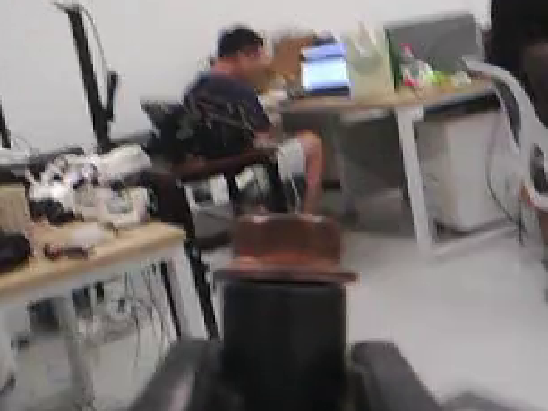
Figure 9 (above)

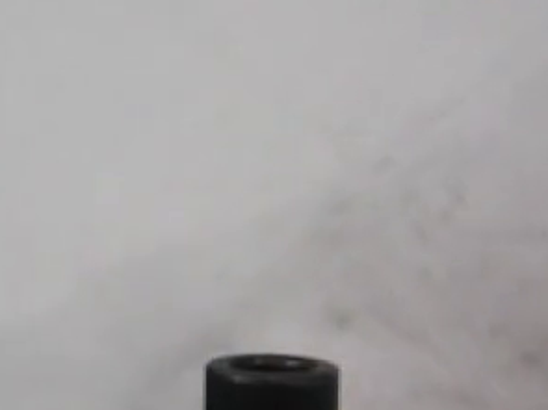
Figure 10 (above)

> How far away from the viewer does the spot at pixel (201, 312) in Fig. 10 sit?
Roughly 1.5 ft
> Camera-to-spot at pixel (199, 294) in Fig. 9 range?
Roughly 6.6 ft
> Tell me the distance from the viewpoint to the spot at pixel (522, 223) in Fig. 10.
Roughly 1.4 ft
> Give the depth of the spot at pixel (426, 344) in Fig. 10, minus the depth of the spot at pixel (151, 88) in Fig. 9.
-11.4 ft
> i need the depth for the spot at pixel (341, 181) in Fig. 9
Roughly 14.3 ft
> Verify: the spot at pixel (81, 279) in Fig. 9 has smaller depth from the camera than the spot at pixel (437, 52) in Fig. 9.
Yep
